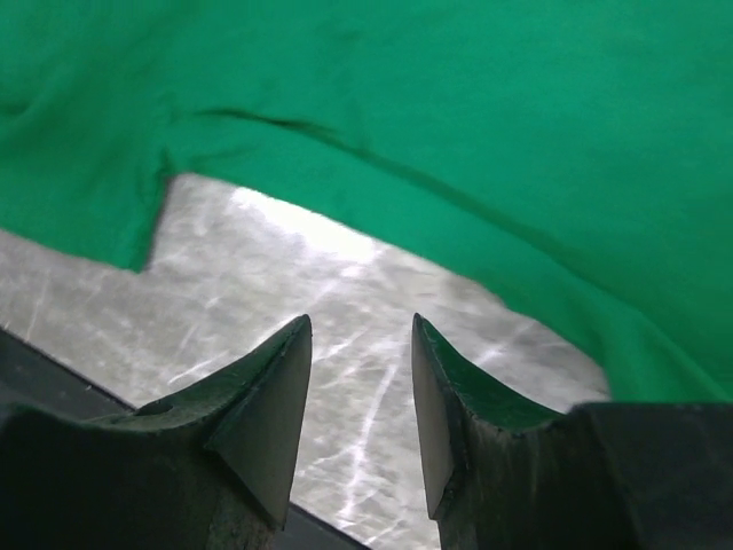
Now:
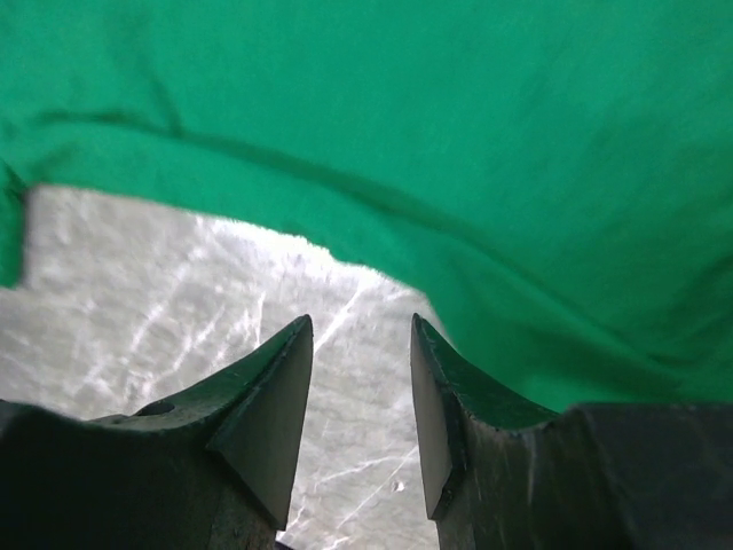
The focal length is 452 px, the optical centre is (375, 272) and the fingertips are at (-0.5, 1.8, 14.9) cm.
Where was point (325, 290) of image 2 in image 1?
[479, 329]
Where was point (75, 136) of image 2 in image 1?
[249, 137]
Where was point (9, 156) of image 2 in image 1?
[173, 144]
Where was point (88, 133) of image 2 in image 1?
[266, 136]
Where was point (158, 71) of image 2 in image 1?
[360, 91]
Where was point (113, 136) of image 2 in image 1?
[293, 144]
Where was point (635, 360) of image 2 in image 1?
out of view
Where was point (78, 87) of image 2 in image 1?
[269, 92]
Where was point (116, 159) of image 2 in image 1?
[292, 169]
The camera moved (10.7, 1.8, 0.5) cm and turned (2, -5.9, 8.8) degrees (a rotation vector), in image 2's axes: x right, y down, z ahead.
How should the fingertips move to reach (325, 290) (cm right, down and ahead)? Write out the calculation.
Match in image 1: (479, 329)
Lens distortion: small
Corrected for the turn = (479, 329) rotated by (-2, 5.9, -8.8) degrees = (539, 326)
Disparity in x = 539 - 325 = 214 px
Pixels from centre = 539 - 375 = 164 px
Depth = (focal length · move right - pixels from centre · move ahead) / disparity = (452 · 10.7 - 164 · 0.5) / 214 = (4836.4 - 82) / 214 = 4754.4 / 214 = 22.2 cm
Right of the camera = (x - centre x) · depth / focal length = (325 - 375) · 22.2 / 452 = -2.5 cm
Down from the camera = (y - centre y) · depth / focal length = (290 - 272) · 22.2 / 452 = 0.9 cm
From the fingertips = (right, down, depth) - fingertips = (-2.5, 0.9, 22.2) - (-0.5, 1.8, 14.9) = (-2.0, -0.9, 7.3) cm
Between the fingers? no
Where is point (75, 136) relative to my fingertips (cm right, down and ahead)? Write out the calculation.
Match in image 1: (249, 137)
Lens distortion: small
Corrected for the turn = (249, 137) rotated by (-2, 5.9, -8.8) degrees = (281, 174)
Disparity in x = 281 - 75 = 206 px
Pixels from centre = 281 - 375 = -94 px
Depth = (focal length · move right - pixels from centre · move ahead) / disparity = (452 · 10.7 - (-94) · 0.5) / 206 = (4836.4 - (-47)) / 206 = 4883.4 / 206 = 23.7 cm
Right of the camera ≈ -16.0 cm
Down from the camera ≈ -7.2 cm
From the fingertips = (right, down, depth) - fingertips = (-16.0, -7.2, 23.7) - (-0.5, 1.8, 14.9) = (-15.5, -9.0, 8.8) cm
Between the fingers? no
